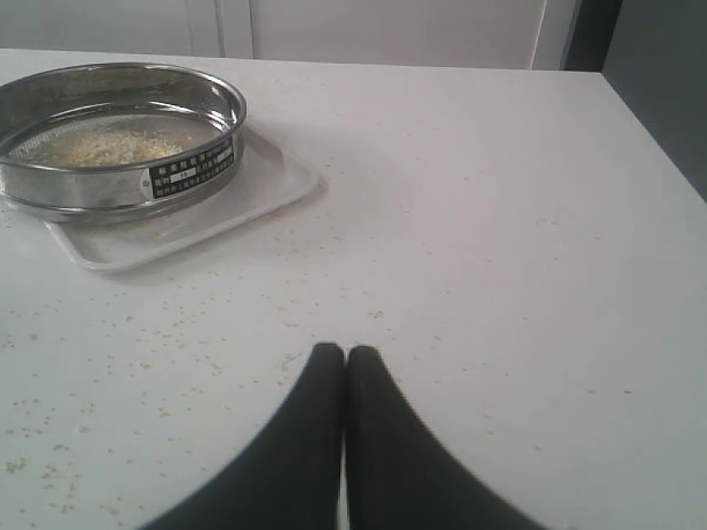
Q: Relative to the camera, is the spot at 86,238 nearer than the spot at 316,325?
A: No
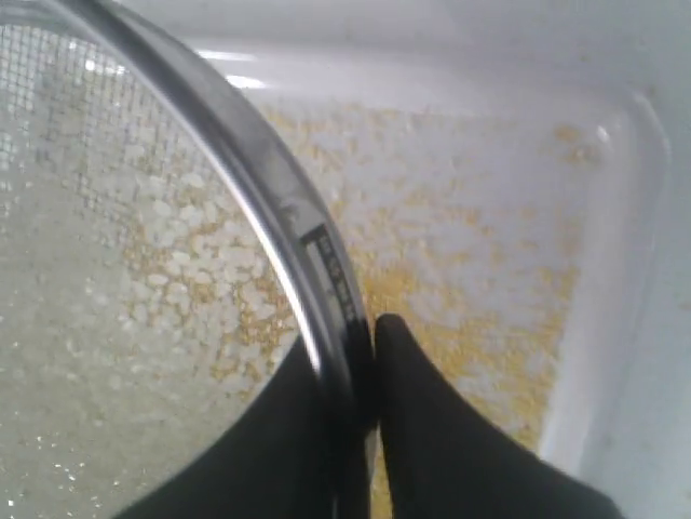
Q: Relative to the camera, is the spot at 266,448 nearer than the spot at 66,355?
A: Yes
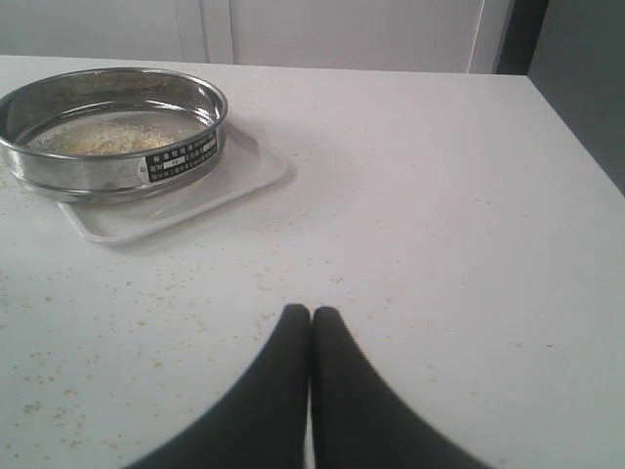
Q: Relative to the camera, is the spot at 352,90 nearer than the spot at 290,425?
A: No
